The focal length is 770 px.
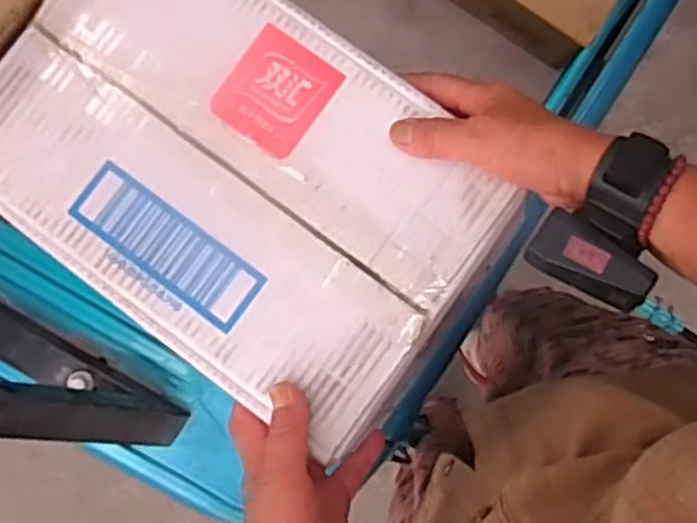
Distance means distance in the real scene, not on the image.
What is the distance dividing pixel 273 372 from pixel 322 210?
10.0 centimetres

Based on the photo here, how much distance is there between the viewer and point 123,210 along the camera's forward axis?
0.501 meters

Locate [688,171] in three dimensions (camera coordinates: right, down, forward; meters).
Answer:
(0.180, -0.048, 0.383)

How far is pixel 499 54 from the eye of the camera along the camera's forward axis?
0.818 m

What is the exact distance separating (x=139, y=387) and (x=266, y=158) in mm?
217

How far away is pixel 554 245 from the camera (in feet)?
1.347

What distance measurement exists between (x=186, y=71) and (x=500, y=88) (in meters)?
0.197

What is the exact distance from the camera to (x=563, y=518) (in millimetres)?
350

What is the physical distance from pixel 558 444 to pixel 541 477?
64 millimetres

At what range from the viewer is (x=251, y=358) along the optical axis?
0.477 metres

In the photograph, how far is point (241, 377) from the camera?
1.561 ft

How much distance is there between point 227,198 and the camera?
489mm

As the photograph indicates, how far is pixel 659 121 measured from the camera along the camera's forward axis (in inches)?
49.28

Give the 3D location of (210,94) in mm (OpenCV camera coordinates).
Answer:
(-83, -105, 496)

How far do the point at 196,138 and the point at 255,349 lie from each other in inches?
5.32

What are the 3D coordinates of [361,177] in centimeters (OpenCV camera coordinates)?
(1.0, -5.2, 47.4)

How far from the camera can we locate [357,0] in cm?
81.6

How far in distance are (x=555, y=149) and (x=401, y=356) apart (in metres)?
0.151
